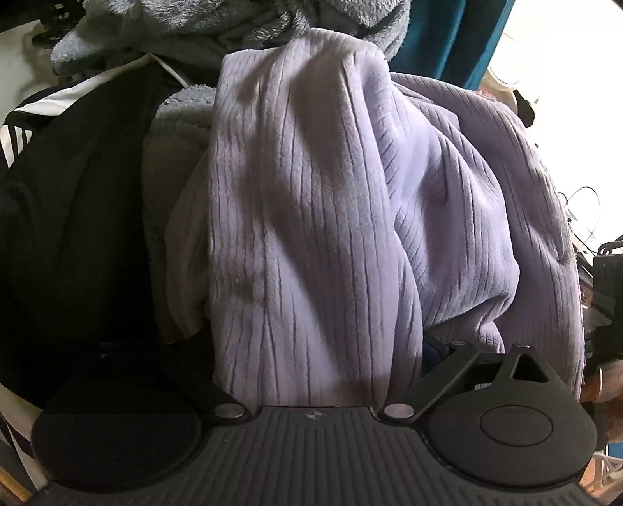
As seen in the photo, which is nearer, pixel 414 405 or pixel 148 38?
pixel 414 405

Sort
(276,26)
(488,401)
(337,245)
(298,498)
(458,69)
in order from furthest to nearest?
1. (458,69)
2. (276,26)
3. (337,245)
4. (488,401)
5. (298,498)

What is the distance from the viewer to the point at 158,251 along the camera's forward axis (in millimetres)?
159

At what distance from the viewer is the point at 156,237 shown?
161mm

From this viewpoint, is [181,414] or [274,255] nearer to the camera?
[181,414]

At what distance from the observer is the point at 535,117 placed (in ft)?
2.24

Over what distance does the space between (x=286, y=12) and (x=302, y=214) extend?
7.10 inches

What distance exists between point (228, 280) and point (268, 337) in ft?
0.07

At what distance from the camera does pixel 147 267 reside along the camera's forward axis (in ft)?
0.53

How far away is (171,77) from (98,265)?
184 mm

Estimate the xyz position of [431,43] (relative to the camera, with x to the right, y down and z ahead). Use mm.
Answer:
(129, -233, 231)

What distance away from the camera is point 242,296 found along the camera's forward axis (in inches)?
3.40

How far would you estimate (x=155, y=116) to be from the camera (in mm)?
181

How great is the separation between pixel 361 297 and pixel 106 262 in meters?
0.15

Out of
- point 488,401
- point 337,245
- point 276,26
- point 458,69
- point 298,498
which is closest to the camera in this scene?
point 298,498

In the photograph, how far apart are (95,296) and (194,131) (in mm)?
126

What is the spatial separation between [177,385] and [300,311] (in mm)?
43

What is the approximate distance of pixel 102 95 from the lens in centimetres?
17.3

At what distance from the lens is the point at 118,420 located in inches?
1.93

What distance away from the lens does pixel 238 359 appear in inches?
3.24

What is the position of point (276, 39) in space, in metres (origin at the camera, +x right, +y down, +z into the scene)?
(-0.027, -0.170, 0.179)

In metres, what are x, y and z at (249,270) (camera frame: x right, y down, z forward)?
(-0.019, 0.003, 0.088)

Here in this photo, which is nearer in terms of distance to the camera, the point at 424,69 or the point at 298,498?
the point at 298,498
